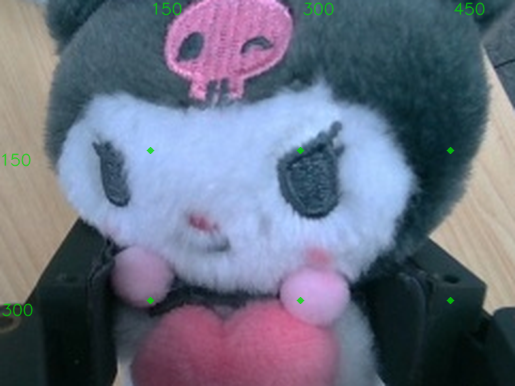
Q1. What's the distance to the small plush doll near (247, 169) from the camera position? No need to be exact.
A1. I'd say 7 centimeters.

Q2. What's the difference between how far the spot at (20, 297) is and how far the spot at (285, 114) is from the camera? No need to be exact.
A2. The gap is 23 centimeters.

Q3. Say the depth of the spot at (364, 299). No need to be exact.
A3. 9 centimeters or so.

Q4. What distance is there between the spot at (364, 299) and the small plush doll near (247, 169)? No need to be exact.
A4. I get 4 centimeters.

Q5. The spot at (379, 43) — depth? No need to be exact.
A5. 7 centimeters or so.

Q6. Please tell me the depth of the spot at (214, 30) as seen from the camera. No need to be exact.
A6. Roughly 7 centimeters from the viewpoint.

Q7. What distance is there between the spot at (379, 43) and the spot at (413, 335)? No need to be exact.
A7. Approximately 5 centimeters.

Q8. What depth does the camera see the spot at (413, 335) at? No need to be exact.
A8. I'd say 8 centimeters.

